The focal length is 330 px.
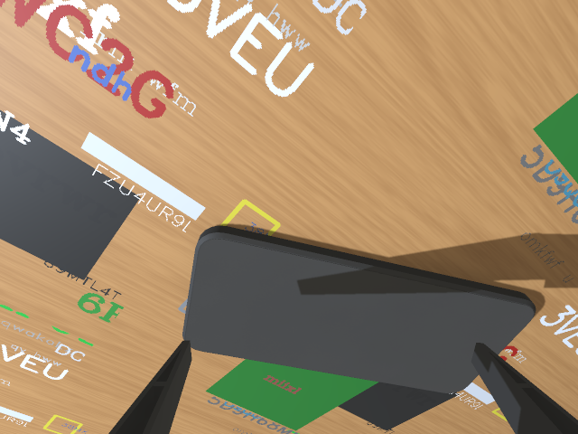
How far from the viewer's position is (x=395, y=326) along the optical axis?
161 mm

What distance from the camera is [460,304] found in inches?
6.01

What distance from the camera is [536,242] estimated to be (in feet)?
0.47

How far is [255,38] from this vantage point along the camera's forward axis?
0.340ft

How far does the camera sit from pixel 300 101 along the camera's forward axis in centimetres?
11.4

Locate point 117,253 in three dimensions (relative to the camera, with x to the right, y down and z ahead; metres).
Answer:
(-0.076, 0.016, 0.149)

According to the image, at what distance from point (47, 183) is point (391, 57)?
0.14 metres

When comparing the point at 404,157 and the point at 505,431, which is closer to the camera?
the point at 404,157

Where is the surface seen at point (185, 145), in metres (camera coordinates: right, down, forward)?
(-0.038, -0.026, 0.122)

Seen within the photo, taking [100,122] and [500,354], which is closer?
[100,122]

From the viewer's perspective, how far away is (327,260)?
140 millimetres

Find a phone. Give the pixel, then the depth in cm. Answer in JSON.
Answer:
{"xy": [343, 312], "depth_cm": 15.6}

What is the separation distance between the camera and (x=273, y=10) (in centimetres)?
10.0

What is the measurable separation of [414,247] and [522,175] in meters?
0.05

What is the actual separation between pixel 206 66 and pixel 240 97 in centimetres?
1.4

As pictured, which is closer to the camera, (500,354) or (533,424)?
(533,424)

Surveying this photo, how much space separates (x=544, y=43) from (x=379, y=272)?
96 millimetres

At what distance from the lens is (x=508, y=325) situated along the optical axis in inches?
6.30
